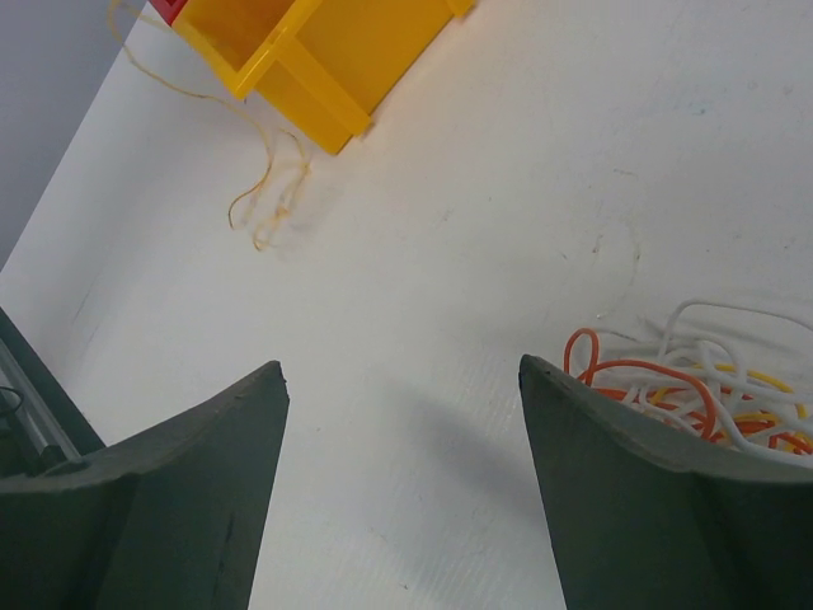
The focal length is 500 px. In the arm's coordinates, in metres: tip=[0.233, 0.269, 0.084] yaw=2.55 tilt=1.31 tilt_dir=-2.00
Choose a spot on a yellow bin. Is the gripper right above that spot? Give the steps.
Yellow bin: pixel (323, 60)
Going straight down, the gripper lands at: (497, 409)
Offset right in the picture: about -0.059 m
Offset up in the picture: about 0.178 m
Picture right, in the arm's axes = (cos(yaw), sin(yaw)) = (cos(2.55), sin(2.55)) = (-0.830, 0.558)
Picture up, in the arm's axes = (-sin(yaw), cos(yaw)) = (-0.558, -0.830)
Move = offset right * picture right + offset up * picture up = -0.059 * (-0.830, 0.558) + 0.178 * (-0.558, -0.830) = (-0.050, -0.181) m
Target = tip + move = (0.233, 0.269) + (-0.050, -0.181) = (0.183, 0.088) m
Length of the move = sqrt((-0.050)^2 + (-0.181)^2) = 0.188 m
Lined up (within 0.02 m)? 0.188 >= 0.02, so no
